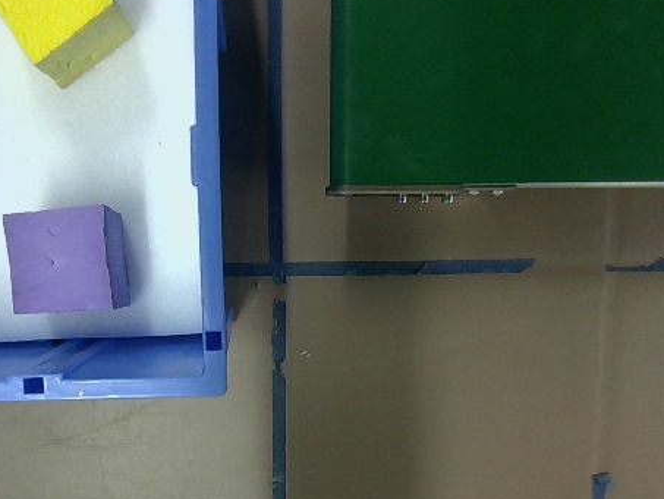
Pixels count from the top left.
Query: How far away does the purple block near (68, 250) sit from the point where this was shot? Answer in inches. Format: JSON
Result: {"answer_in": 15.3}
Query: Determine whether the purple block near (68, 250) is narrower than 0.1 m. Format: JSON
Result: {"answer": true}
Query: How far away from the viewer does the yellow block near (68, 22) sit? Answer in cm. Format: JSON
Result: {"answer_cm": 37.3}
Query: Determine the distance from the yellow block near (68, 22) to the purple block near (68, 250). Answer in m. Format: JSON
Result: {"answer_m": 0.124}
